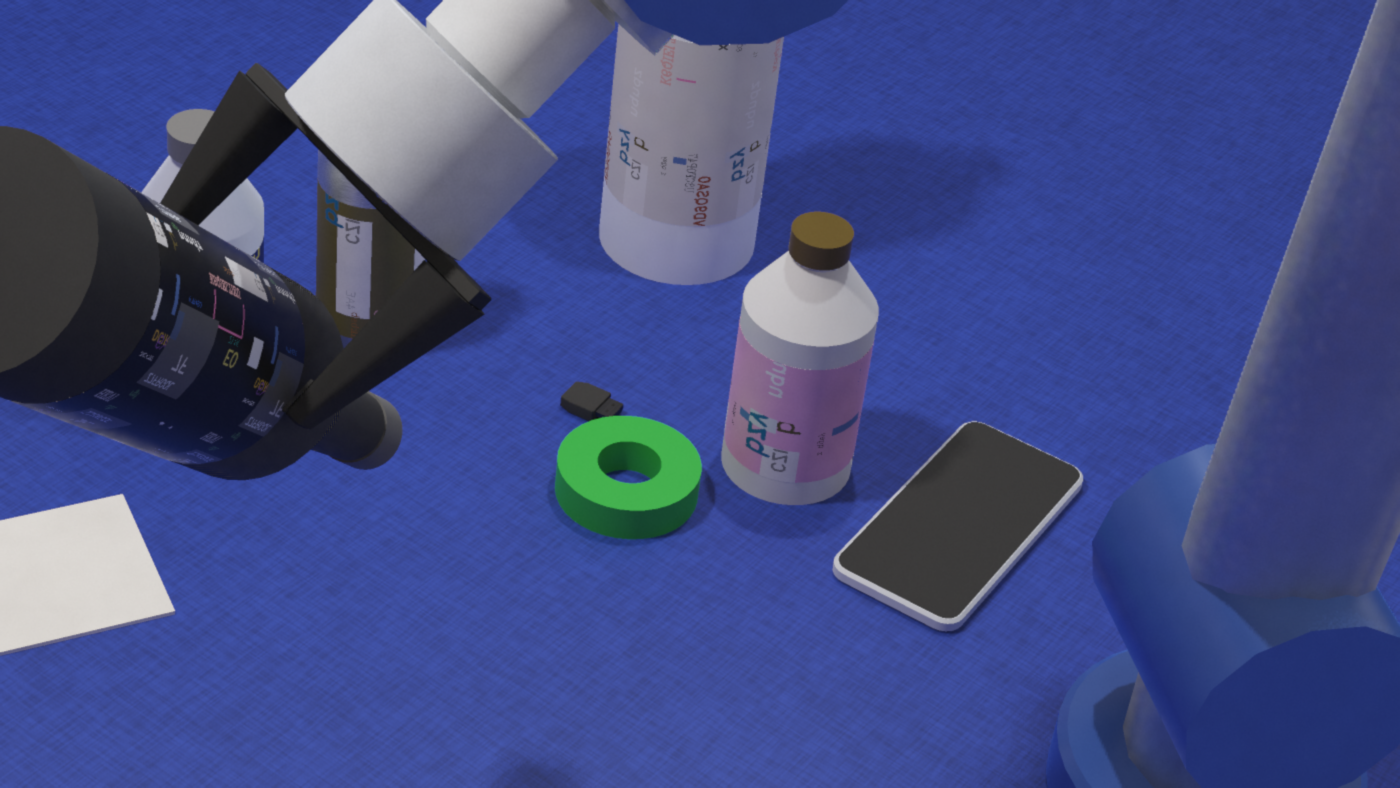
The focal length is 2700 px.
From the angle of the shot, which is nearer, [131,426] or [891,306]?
[131,426]

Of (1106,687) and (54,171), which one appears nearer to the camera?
(54,171)

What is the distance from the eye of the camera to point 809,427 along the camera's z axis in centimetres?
132.4

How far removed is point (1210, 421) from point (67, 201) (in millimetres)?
802

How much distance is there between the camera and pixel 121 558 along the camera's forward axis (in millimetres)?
1274

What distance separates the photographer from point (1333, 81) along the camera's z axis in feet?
5.67

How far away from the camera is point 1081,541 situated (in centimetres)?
135.6

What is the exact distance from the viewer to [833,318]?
1292 millimetres

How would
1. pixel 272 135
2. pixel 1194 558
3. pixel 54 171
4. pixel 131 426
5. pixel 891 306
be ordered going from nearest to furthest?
1. pixel 54 171
2. pixel 131 426
3. pixel 272 135
4. pixel 1194 558
5. pixel 891 306

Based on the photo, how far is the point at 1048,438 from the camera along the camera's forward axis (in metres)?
1.42

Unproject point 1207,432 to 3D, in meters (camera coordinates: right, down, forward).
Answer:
(0.269, 0.020, 1.434)

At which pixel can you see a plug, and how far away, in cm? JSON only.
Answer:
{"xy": [589, 402], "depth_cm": 138.9}

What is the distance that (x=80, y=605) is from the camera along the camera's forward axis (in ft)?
4.09

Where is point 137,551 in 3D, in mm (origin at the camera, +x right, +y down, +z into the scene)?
(-266, 75, 1279)

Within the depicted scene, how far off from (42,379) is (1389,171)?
1.589 feet

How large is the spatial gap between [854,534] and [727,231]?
0.708 ft

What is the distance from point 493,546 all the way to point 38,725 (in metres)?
0.24

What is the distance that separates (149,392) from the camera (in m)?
0.84
